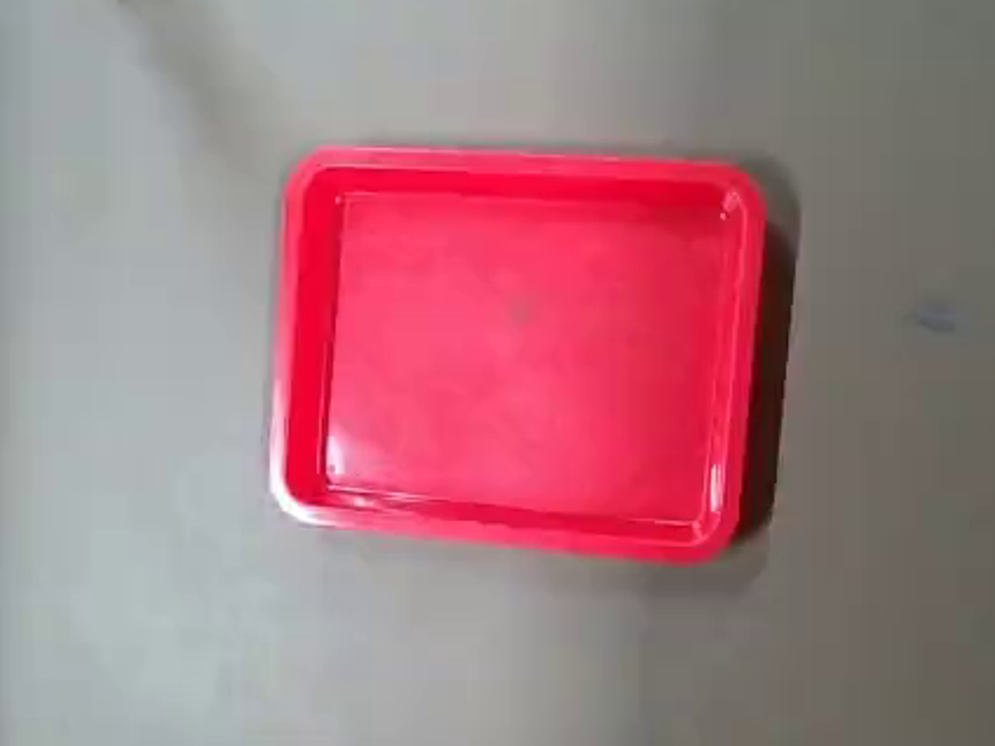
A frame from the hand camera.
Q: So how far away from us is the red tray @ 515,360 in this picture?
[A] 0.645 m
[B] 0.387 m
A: A
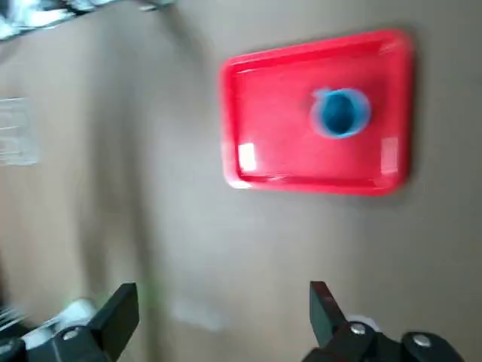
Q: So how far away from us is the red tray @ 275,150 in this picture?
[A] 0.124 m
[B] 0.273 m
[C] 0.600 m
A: C
